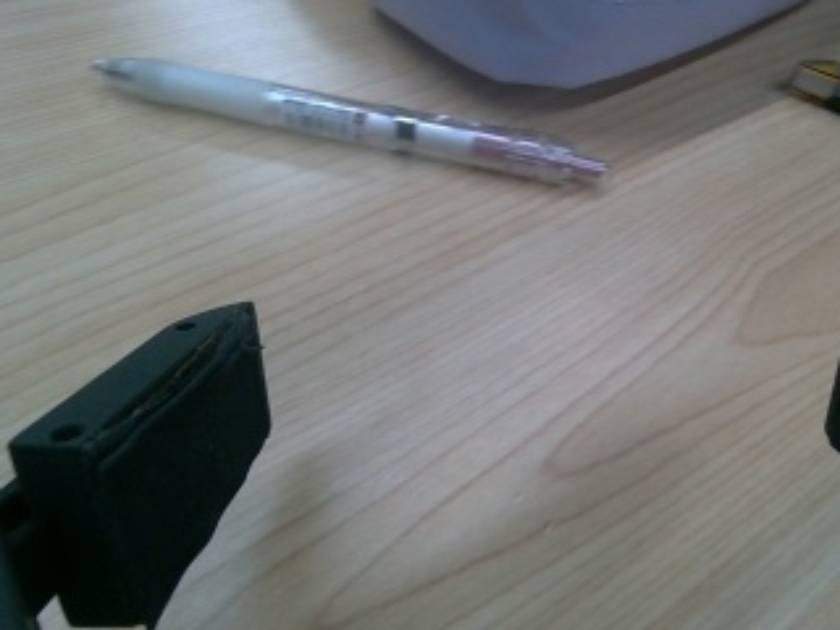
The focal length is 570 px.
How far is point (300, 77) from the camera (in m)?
0.174
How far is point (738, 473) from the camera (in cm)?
11.8
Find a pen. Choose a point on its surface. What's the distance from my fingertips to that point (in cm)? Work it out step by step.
Where the fingertips would meet: at (539, 347), depth ≈ 11.2 cm
Pen: at (350, 119), depth ≈ 15.4 cm
Forward = object depth - fingertip depth = 15.4 - 11.2 = 4.2 cm
Right of the fingertips ≈ -4.7 cm
Down from the fingertips ≈ -6.0 cm
Total distance = sqrt(forward^2 + right^2 + down^2) = sqrt(4.2^2 + (-4.7)^2 + (-6.0)^2) = 8.7 cm
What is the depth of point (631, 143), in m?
0.172
